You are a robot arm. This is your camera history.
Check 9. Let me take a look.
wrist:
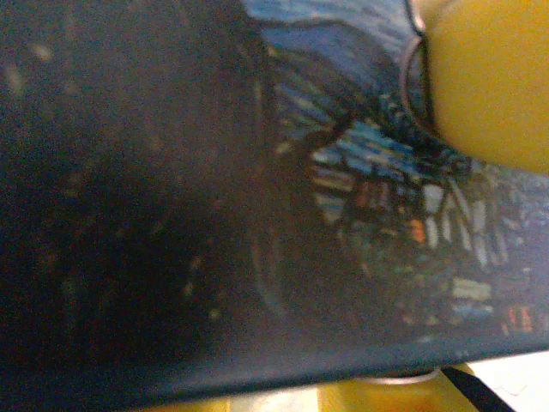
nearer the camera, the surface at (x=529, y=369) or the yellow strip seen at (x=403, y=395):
the yellow strip seen at (x=403, y=395)
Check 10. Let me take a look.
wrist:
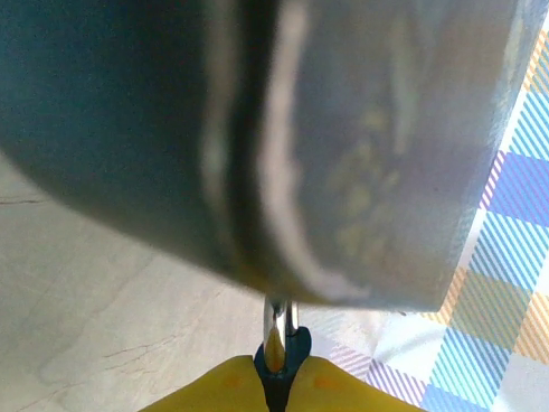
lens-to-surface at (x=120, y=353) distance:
125 mm
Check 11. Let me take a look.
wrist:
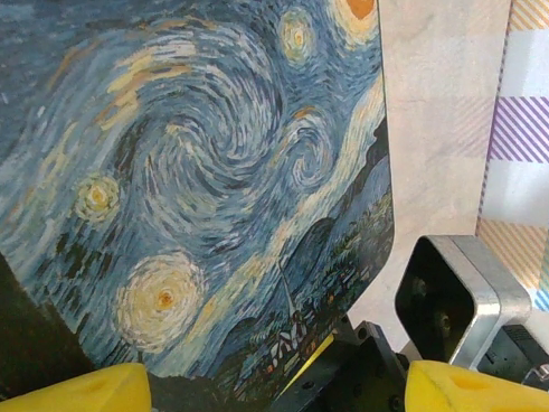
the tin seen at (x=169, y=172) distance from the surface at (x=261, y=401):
80 mm
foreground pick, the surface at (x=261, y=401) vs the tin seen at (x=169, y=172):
the tin seen at (x=169, y=172)
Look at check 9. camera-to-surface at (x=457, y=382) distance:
59 mm
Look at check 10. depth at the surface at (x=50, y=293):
98 mm
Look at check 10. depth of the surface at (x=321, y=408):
69 mm
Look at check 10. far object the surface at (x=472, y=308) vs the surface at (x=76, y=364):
the surface at (x=472, y=308)
